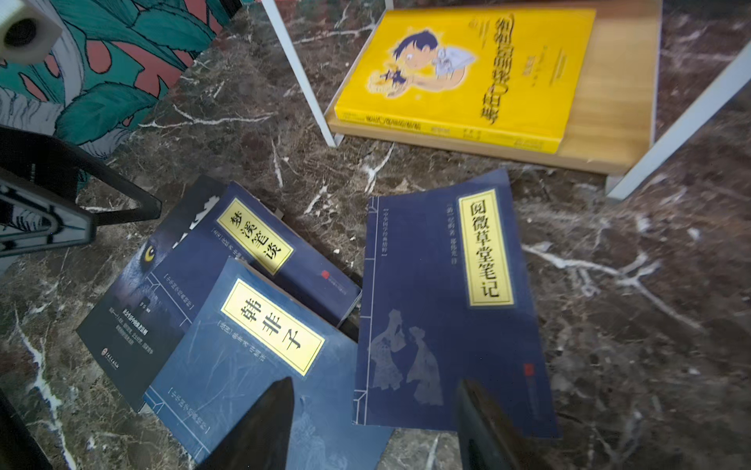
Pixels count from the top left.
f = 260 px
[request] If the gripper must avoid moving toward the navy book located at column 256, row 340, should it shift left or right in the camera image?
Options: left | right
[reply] right
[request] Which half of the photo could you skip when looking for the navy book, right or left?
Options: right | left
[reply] right
